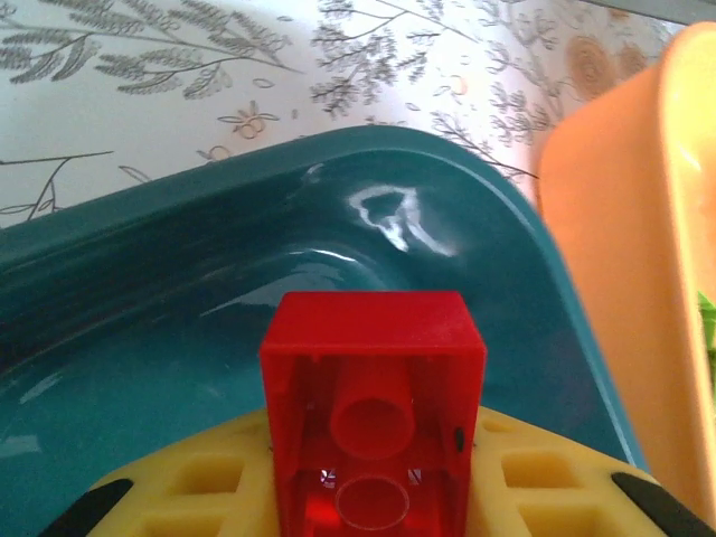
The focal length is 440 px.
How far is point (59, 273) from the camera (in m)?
0.073
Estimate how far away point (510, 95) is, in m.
0.202
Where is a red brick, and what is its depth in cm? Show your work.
Location: (373, 379)
Opposite edges: (267, 414), (477, 414)
Span in the image = 477 - 267 = 210 px
Real span ≈ 3.1 cm
Depth = focal length * real span / span in the image = 440 * 3.1 / 210 = 6.5 cm
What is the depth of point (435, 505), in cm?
7.3
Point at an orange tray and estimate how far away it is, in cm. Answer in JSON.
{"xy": [625, 224], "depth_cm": 15.0}
